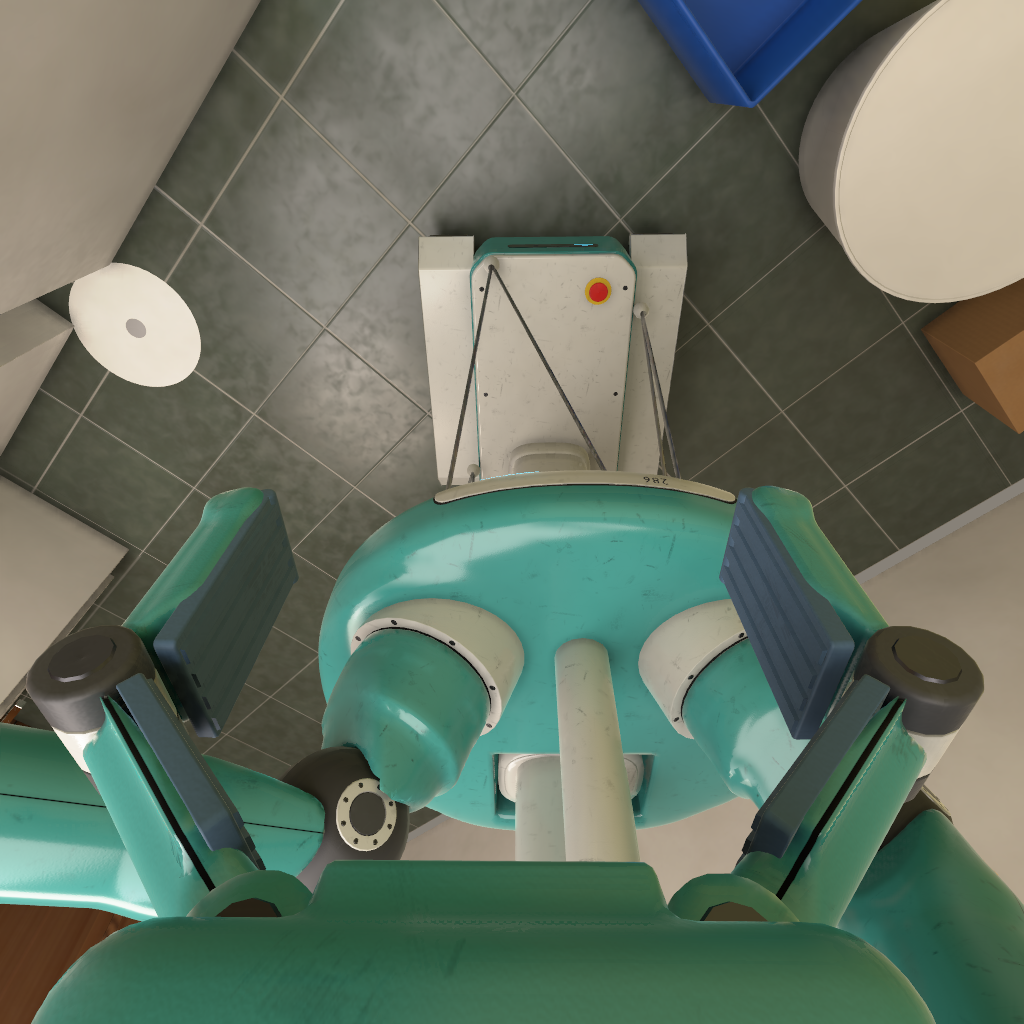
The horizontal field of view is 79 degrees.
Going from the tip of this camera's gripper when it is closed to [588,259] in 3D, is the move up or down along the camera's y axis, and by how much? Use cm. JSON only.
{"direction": "up", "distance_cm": 44.5}

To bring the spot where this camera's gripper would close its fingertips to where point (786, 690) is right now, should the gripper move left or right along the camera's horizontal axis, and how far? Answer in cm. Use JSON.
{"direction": "right", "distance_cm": 4.9}

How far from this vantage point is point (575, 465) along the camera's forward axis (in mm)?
1230

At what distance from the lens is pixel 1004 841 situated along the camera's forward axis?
1.215 m

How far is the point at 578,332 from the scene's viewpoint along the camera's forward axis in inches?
45.37

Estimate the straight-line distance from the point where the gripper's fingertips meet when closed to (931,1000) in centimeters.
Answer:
32.2

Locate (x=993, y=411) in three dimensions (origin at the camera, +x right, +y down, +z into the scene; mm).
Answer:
(1033, -216, 1326)

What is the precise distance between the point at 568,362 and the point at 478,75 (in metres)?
0.530

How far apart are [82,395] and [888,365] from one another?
6.192ft

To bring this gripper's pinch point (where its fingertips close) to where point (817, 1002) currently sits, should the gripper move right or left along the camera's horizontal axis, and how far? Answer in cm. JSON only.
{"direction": "right", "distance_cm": 2.3}

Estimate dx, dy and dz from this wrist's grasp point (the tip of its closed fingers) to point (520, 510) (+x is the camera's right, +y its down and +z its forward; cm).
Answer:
(0.8, -0.6, 38.5)

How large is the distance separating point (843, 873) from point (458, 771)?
1.532ft

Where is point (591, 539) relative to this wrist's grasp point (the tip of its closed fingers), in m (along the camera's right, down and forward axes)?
(0.068, 0.019, 0.384)

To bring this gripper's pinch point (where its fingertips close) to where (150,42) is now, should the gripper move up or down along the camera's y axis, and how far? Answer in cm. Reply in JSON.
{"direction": "up", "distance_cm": 65.1}

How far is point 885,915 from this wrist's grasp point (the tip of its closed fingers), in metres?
0.359

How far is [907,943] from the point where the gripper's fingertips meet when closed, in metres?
0.343

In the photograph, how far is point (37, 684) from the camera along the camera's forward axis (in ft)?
0.284

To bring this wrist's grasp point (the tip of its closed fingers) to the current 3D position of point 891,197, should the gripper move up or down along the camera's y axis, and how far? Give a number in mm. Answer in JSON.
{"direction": "up", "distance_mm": 486}

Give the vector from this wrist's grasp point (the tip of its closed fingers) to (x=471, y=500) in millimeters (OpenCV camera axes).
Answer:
(-35, -14, 406)

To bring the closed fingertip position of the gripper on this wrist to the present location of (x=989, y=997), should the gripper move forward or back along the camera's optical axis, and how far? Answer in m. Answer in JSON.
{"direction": "forward", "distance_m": 0.130}
